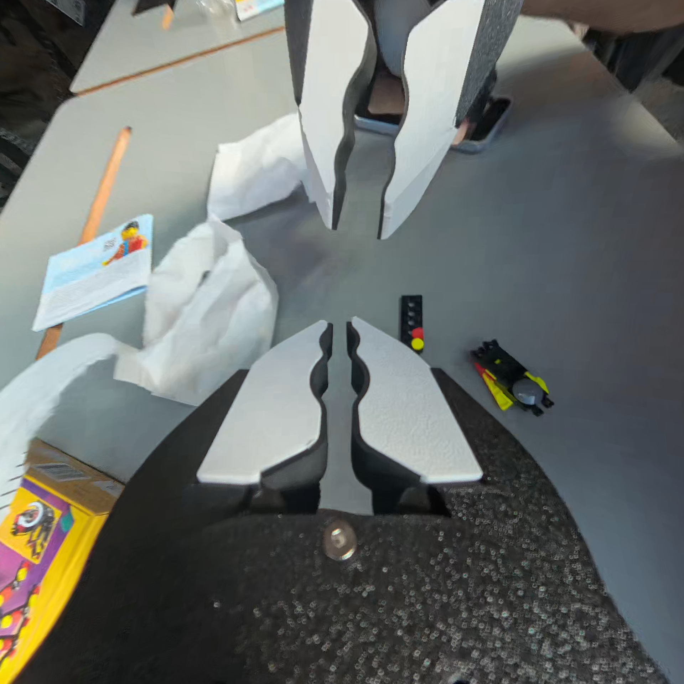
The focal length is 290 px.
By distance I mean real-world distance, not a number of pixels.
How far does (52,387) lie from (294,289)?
167 mm

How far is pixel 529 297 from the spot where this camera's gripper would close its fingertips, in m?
0.155

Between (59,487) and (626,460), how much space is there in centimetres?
33.4

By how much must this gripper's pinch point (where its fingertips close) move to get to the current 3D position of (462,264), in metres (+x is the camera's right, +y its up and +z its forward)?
(0.098, 0.054, 0.088)

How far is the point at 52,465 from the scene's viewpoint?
0.204m

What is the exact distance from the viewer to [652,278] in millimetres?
199

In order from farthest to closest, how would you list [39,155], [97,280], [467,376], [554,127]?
[39,155] > [97,280] > [554,127] > [467,376]

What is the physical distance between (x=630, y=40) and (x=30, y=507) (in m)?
1.247

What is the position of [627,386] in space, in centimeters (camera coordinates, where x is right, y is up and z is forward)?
(17.5, -2.7, 17.6)

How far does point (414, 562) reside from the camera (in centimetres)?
4.7

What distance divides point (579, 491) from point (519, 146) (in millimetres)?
290

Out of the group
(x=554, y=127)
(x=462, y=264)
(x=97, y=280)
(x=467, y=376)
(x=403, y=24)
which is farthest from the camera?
(x=97, y=280)

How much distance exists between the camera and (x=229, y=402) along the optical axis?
8.3 cm

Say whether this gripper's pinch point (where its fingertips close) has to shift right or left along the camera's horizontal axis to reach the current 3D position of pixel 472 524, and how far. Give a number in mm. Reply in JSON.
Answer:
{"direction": "right", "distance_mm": 25}

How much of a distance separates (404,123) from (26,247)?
0.481 meters

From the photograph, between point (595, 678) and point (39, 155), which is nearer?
point (595, 678)

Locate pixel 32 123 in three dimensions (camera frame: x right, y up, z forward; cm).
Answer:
(-232.3, 164.2, 215.2)

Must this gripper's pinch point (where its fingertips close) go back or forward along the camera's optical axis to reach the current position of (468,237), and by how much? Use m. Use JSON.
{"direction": "forward", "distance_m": 0.097}

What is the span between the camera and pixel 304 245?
272mm

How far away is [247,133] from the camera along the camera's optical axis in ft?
1.201

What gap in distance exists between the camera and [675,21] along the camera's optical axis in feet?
0.722

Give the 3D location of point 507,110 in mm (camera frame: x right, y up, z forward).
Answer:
(160, 224, 278)

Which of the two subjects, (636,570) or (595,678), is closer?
(595,678)

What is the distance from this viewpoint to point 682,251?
20.2 centimetres

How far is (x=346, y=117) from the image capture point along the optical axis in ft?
0.443

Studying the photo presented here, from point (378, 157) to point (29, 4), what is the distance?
472.4cm

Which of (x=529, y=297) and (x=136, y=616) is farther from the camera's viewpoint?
(x=529, y=297)
